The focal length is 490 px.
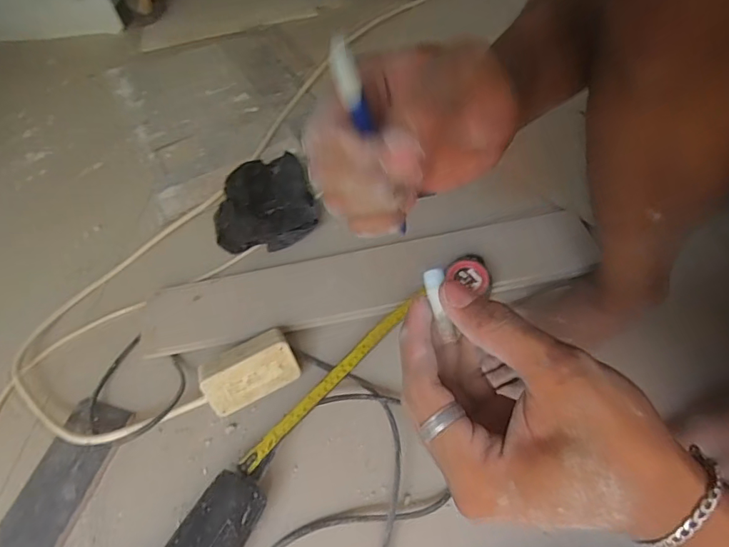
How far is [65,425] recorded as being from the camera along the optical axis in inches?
22.19

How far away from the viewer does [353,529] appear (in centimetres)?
48.1

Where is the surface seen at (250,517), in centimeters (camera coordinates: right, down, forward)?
(-10.9, 23.3, 46.9)

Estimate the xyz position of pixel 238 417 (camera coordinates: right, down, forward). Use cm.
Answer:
(-14.7, 16.7, 57.0)

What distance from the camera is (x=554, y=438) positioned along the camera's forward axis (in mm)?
202

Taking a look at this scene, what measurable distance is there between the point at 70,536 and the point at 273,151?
0.600 metres

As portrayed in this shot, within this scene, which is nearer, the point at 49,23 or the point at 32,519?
the point at 32,519

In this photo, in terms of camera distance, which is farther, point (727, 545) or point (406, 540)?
point (406, 540)

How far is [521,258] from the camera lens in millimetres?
640

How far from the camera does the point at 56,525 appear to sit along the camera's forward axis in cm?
51.1

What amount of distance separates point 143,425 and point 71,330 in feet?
0.724

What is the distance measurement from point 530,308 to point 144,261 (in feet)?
1.790

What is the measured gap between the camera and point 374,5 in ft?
3.906

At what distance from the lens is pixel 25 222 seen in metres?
0.790

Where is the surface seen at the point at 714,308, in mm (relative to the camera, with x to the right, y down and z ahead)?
(442, 44, 620)

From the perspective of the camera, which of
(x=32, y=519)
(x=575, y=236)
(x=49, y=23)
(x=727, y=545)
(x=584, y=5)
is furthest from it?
(x=49, y=23)

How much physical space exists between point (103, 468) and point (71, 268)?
1.060ft

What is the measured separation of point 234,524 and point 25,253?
56.2 cm

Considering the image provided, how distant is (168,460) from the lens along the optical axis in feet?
1.814

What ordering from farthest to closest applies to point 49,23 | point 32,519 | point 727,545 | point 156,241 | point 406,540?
1. point 49,23
2. point 156,241
3. point 32,519
4. point 406,540
5. point 727,545

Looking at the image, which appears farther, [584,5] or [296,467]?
[296,467]

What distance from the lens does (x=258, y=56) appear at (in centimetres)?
102.7

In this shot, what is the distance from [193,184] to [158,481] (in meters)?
0.464
